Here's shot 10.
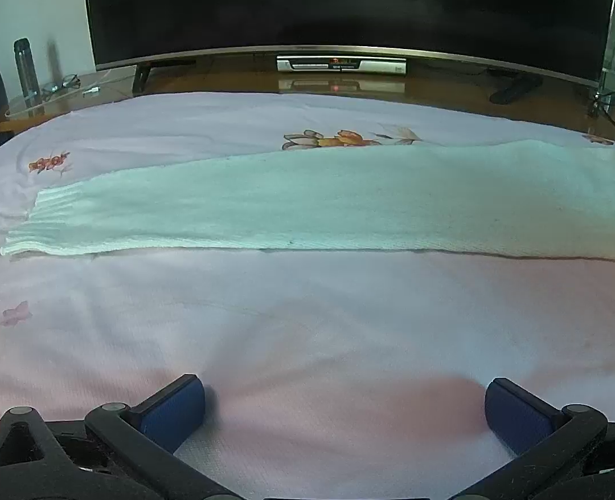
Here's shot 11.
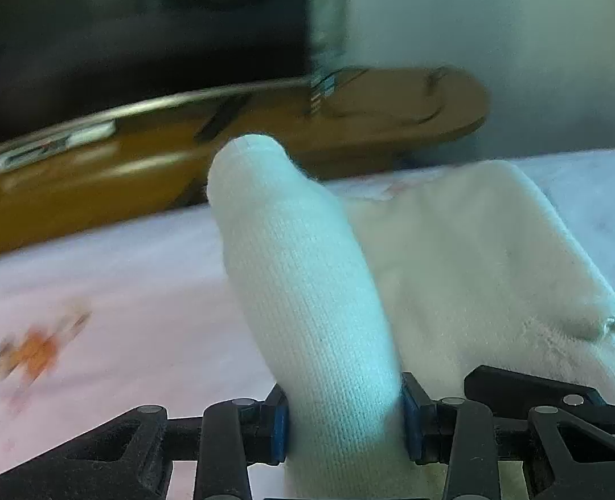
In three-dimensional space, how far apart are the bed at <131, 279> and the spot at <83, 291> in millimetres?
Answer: approx 49 mm
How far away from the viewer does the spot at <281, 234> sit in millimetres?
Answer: The spot at <281, 234> sits about 149 mm away.
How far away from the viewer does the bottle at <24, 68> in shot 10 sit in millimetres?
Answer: 1263 mm from the camera.
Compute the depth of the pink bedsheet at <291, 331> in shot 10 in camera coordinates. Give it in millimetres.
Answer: It's about 167 mm away.
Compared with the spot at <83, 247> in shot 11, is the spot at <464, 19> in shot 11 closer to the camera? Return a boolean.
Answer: false
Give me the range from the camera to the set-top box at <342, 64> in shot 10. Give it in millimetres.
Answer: Somewhere near 823 mm.
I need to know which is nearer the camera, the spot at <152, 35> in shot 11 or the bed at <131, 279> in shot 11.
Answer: I'd say the bed at <131, 279> in shot 11.
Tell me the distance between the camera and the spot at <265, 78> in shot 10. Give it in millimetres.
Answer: 885 mm or so.
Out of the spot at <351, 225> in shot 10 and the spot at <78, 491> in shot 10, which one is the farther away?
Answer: The spot at <351, 225> in shot 10, I'd say.
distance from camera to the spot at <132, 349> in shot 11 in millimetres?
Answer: 305 mm, roughly.
